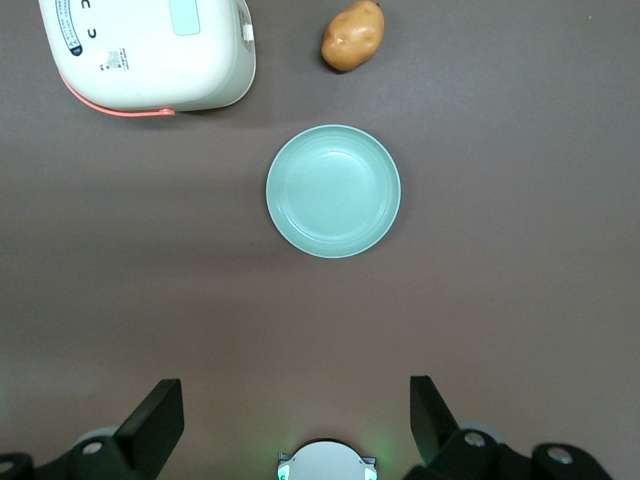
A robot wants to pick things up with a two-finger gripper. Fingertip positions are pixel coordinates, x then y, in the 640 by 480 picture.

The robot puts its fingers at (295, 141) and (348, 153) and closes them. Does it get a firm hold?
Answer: No

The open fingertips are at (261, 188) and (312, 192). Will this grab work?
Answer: Yes

